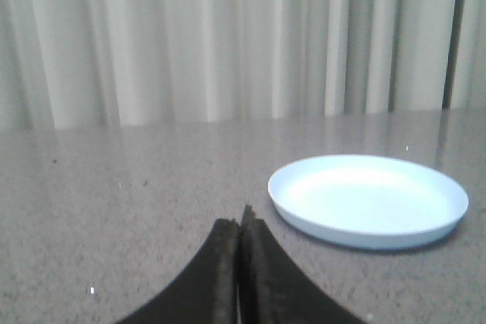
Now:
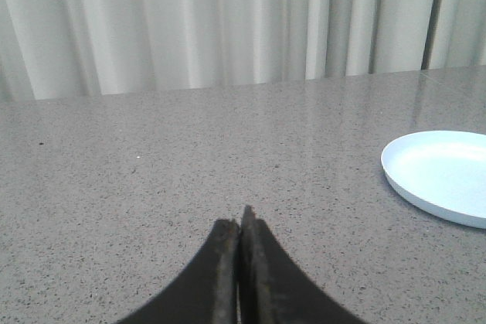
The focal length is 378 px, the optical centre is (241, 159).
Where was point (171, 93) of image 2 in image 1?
[189, 124]
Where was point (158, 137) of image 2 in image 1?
[173, 157]
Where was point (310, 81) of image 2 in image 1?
[329, 117]
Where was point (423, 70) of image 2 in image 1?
[444, 110]
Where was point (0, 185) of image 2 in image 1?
[7, 193]
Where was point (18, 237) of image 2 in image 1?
[17, 237]
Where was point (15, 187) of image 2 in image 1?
[21, 195]
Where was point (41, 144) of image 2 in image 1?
[54, 161]
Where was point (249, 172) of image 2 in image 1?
[267, 186]
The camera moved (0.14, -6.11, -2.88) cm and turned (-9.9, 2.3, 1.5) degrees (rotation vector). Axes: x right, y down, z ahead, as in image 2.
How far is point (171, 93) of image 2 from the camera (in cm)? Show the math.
Same point in image 1: (189, 124)
Lens distortion: small
Without the rotation = (189, 124) rotated by (9.9, -2.3, -1.5) degrees = (170, 58)
Disparity in y = 58 - 93 = -35 px
Pixels from centre = 58 - 159 = -101 px
Depth = (focal length × move down - pixels from centre × move ahead) / disparity = (378 × (-6.11) - (-101) × (-2.88)) / (-35) = (-2309.58 - 290.88) / (-35) = -2600.46 / (-35) = 74.3 cm
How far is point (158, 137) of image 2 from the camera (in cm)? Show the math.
Same point in image 1: (173, 157)
Lens distortion: small
Without the rotation = (173, 157) rotated by (9.9, -2.3, -1.5) degrees = (155, 93)
Disparity in y = 93 - 137 = -44 px
Pixels from centre = 93 - 159 = -66 px
Depth = (focal length × move down - pixels from centre × move ahead) / disparity = (378 × (-6.11) - (-66) × (-2.88)) / (-44) = (-2309.58 - 190.08) / (-44) = -2499.66 / (-44) = 56.8 cm
